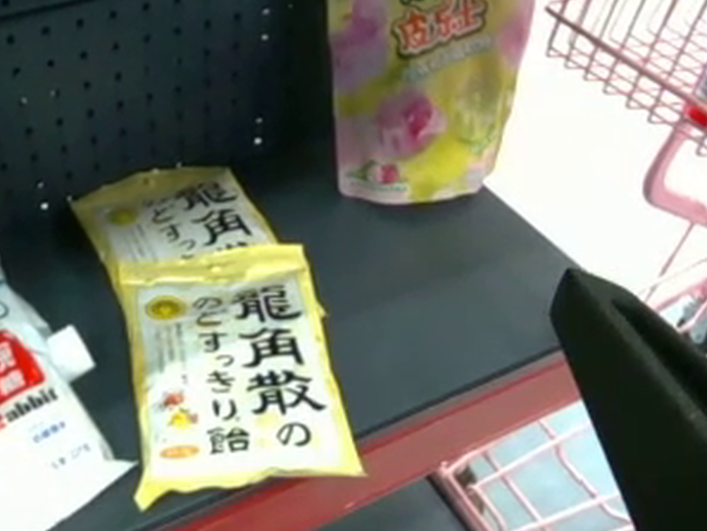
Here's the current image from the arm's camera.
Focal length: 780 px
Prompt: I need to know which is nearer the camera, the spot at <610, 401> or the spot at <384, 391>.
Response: The spot at <610, 401>

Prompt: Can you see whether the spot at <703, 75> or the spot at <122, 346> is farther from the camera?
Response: The spot at <703, 75>

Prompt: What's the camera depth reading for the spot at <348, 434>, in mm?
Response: 474 mm

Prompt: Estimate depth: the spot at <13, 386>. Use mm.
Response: 432 mm

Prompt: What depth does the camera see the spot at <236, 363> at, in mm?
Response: 492 mm

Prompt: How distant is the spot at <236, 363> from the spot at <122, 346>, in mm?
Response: 84 mm

